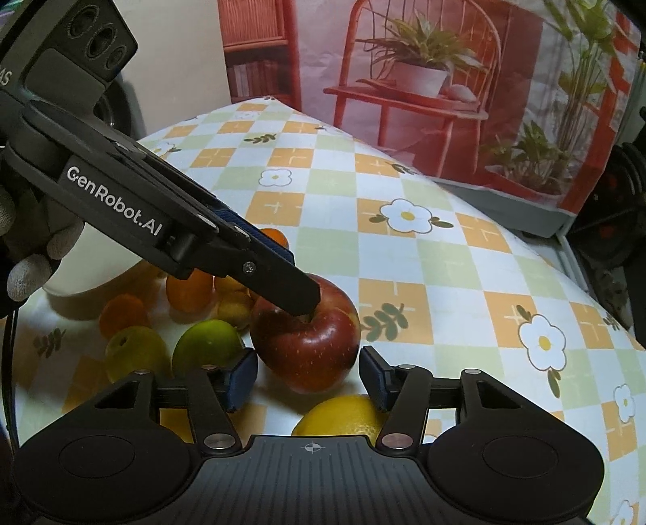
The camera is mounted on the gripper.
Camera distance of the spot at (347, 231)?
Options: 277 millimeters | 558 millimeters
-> 277 millimeters
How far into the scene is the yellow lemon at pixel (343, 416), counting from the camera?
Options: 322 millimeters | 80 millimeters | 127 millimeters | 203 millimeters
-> 127 millimeters
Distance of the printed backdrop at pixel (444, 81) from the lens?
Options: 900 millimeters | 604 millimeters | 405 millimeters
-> 604 millimeters
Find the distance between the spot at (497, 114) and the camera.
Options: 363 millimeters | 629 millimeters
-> 629 millimeters
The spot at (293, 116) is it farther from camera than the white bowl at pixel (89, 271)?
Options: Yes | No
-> Yes
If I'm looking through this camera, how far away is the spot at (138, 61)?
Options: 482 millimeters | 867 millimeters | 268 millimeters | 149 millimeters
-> 867 millimeters
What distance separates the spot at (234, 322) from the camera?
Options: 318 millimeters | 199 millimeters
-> 199 millimeters
